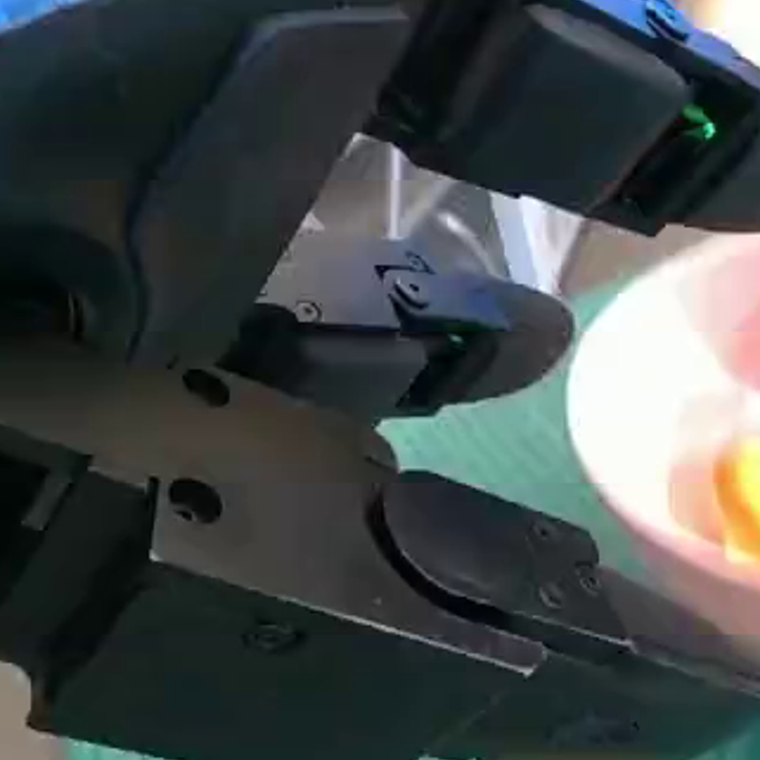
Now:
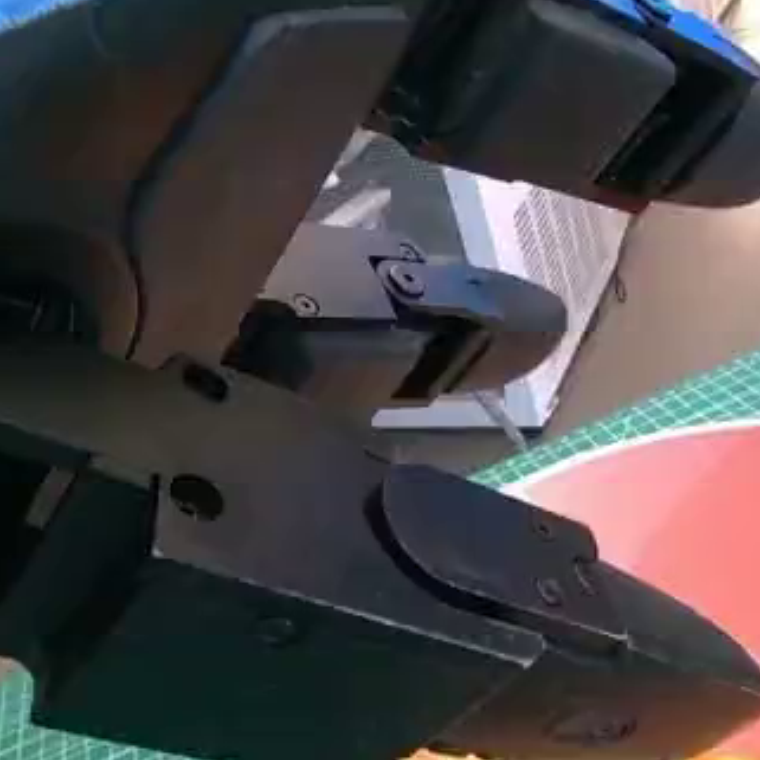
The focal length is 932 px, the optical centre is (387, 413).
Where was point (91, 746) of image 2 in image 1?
hidden
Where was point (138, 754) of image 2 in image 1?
hidden
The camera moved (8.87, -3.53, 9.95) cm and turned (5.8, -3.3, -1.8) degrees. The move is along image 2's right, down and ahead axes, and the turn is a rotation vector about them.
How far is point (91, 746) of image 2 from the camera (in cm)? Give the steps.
In image 1: hidden, so can't triangulate
Depth by eye: about 36.8 cm
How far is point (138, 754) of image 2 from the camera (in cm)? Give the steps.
In image 1: hidden, so can't triangulate
Depth by eye: about 35.9 cm
